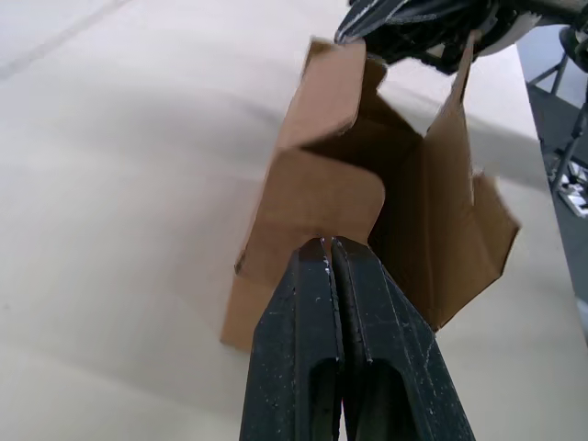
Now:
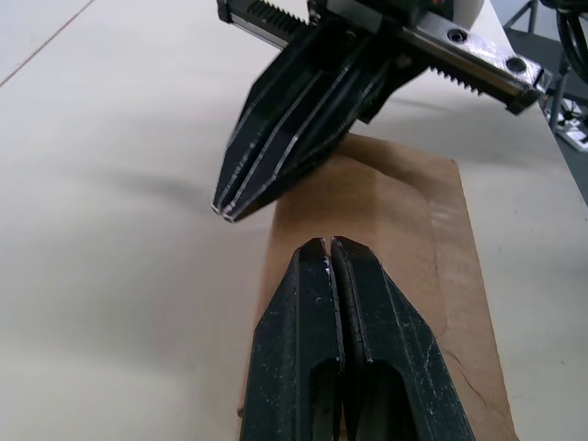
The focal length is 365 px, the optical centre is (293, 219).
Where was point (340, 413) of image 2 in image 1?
on the gripper
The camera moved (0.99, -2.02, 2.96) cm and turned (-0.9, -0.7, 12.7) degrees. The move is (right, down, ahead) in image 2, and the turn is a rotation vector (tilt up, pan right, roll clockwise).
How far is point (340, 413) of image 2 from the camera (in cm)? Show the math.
Match in image 1: it moves with the camera, so can't triangulate
Depth by eye ≈ 6.2 cm
